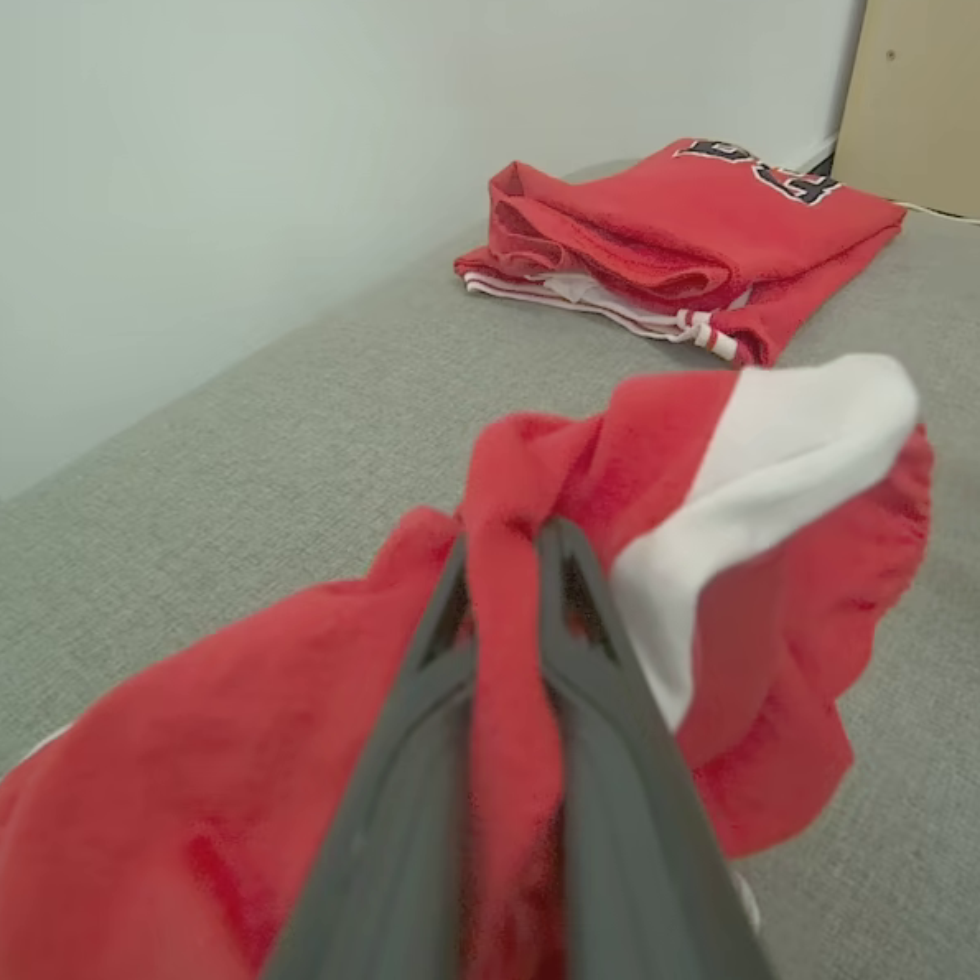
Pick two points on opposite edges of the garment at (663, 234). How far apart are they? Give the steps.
Actual size ≈ 18.8 cm
Opposite edges: (490, 188), (845, 283)
Size in pixels = √((845 - 490)² + (283 - 188)²) = 367 px
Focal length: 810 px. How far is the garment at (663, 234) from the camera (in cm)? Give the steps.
Distance from the camera = focal length · actual size / size in pixels = 810 · 18.8 / 367 = 41.5 cm
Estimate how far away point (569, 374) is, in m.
0.351
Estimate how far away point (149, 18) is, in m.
0.420
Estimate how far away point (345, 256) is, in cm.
58.6
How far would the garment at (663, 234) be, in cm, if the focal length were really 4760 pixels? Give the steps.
Distance from the camera = focal length · actual size / size in pixels = 4760 · 18.8 / 367 = 243.8 cm
